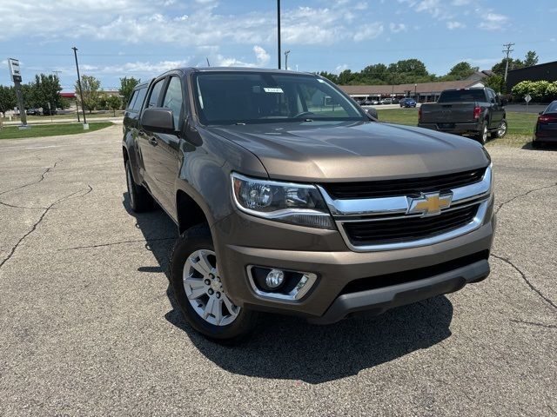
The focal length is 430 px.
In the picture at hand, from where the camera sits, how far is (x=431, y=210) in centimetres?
233

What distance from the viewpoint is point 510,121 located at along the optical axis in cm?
2631

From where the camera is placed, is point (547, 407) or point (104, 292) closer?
point (547, 407)

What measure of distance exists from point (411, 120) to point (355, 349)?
103 ft

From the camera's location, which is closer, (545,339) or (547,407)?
(547,407)

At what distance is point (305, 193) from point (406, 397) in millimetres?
1269

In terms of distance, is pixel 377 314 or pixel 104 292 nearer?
pixel 377 314

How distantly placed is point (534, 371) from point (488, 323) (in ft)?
1.83

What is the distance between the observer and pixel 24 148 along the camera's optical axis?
17.5 m

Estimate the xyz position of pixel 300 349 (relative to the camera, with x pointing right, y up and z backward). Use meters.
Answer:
(0.15, -0.93, -2.81)

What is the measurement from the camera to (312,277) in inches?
86.7

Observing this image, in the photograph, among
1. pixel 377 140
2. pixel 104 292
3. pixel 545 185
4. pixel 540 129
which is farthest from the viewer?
pixel 540 129

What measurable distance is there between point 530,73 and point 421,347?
66089mm

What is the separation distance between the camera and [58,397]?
7.75ft

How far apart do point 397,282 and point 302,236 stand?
2.00 feet

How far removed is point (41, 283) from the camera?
386 cm

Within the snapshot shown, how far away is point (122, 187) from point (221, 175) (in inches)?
260

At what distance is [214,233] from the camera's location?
7.96 ft

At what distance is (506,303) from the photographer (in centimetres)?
339

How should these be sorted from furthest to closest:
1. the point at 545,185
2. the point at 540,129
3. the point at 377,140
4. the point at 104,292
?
the point at 540,129 → the point at 545,185 → the point at 104,292 → the point at 377,140

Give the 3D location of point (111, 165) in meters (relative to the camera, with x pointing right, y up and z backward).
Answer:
(-4.53, 1.17, -11.59)

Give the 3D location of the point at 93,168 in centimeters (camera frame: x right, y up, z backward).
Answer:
(-479, 102, -1104)

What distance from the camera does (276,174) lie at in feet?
7.20
